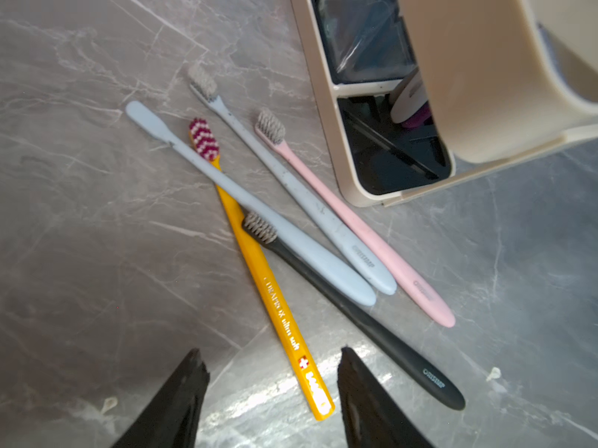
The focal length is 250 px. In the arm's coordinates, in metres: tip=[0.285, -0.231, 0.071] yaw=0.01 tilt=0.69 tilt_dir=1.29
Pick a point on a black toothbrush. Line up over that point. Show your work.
Black toothbrush: at (348, 311)
Spot straight below the gripper: (251, 328)
Offset right in the image ≈ 0.058 m
Offset up in the image ≈ 0.008 m
Image right, in the arm's axes = (cos(yaw), sin(yaw)) = (cos(0.01), sin(0.01)) = (1.000, 0.010)
Image up, in the arm's axes = (-sin(yaw), cos(yaw)) = (-0.010, 1.000)
Move = offset right × image right + offset up × image up = 0.058 × (1.000, 0.010) + 0.008 × (-0.010, 1.000) = (0.058, 0.009) m
Goal = tip + move = (0.285, -0.231) + (0.058, 0.009) = (0.343, -0.222) m
Length of the move = √(0.058² + 0.009²) = 0.059 m
Lined up before the move (within 0.02 m)? 0.059 ≥ 0.02, so no
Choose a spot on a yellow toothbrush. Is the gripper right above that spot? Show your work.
Yellow toothbrush: at (271, 291)
Spot straight below the gripper: (251, 328)
Offset right in the image ≈ 0.010 m
Offset up in the image ≈ 0.021 m
Image right, in the arm's axes = (cos(yaw), sin(yaw)) = (cos(0.01), sin(0.01)) = (1.000, 0.010)
Image up, in the arm's axes = (-sin(yaw), cos(yaw)) = (-0.010, 1.000)
Move = offset right × image right + offset up × image up = 0.010 × (1.000, 0.010) + 0.021 × (-0.010, 1.000) = (0.010, 0.021) m
Goal = tip + move = (0.285, -0.231) + (0.010, 0.021) = (0.295, -0.210) m
Length of the move = √(0.010² + 0.021²) = 0.023 m
Lined up (within 0.02 m)? 0.023 ≥ 0.02, so no
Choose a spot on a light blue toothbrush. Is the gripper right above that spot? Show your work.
Light blue toothbrush: at (279, 226)
Spot straight below the gripper: (251, 328)
Offset right in the image ≈ 0.015 m
Offset up in the image ≈ 0.057 m
Image right, in the arm's axes = (cos(yaw), sin(yaw)) = (cos(0.01), sin(0.01)) = (1.000, 0.010)
Image up, in the arm's axes = (-sin(yaw), cos(yaw)) = (-0.010, 1.000)
Move = offset right × image right + offset up × image up = 0.015 × (1.000, 0.010) + 0.057 × (-0.010, 1.000) = (0.014, 0.057) m
Goal = tip + move = (0.285, -0.231) + (0.014, 0.057) = (0.299, -0.174) m
Length of the move = √(0.014² + 0.057²) = 0.059 m
Lined up (within 0.02 m)? 0.059 ≥ 0.02, so no
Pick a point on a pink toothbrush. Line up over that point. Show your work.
Pink toothbrush: at (366, 234)
Spot straight below the gripper: (251, 328)
Offset right in the image ≈ 0.075 m
Offset up in the image ≈ 0.054 m
Image right, in the arm's axes = (cos(yaw), sin(yaw)) = (cos(0.01), sin(0.01)) = (1.000, 0.010)
Image up, in the arm's axes = (-sin(yaw), cos(yaw)) = (-0.010, 1.000)
Move = offset right × image right + offset up × image up = 0.075 × (1.000, 0.010) + 0.054 × (-0.010, 1.000) = (0.074, 0.055) m
Goal = tip + move = (0.285, -0.231) + (0.074, 0.055) = (0.359, -0.176) m
Length of the move = √(0.074² + 0.055²) = 0.092 m
Lined up before the move (within 0.02 m)? 0.092 ≥ 0.02, so no
